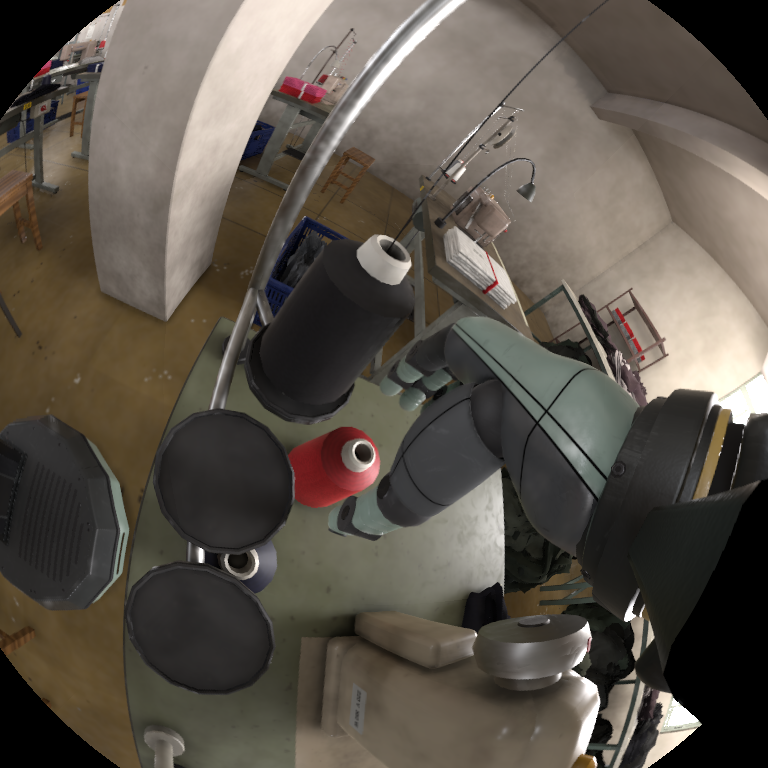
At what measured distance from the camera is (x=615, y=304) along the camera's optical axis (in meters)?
3.461

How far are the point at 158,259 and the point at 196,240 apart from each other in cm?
22.8

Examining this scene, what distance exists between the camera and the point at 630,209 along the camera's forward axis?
2.654m

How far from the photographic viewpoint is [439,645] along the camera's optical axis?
15.4 centimetres

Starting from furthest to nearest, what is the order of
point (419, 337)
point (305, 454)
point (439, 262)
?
point (419, 337), point (439, 262), point (305, 454)

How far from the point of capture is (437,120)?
2.390 m

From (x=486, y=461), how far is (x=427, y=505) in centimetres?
3.1

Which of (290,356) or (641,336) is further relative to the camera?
(641,336)

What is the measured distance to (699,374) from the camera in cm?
197.6

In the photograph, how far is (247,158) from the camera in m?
1.771

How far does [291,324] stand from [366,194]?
3235mm

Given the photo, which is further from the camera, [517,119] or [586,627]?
[517,119]

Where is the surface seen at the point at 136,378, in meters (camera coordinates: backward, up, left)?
(-0.776, 0.021, 0.942)

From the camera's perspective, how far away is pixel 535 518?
0.212 ft

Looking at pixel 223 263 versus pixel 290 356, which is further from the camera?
pixel 223 263

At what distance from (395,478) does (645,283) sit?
17.772 feet

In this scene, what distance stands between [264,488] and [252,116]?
113.5 cm

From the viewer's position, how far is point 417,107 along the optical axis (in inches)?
89.14

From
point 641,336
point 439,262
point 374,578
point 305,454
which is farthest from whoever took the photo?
point 641,336

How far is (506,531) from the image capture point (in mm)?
1400

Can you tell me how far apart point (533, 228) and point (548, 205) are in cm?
47.4

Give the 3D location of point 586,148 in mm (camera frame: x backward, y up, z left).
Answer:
(-2169, 3278, -2819)

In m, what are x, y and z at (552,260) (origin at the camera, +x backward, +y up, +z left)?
(-3.880, 2.111, -2.880)
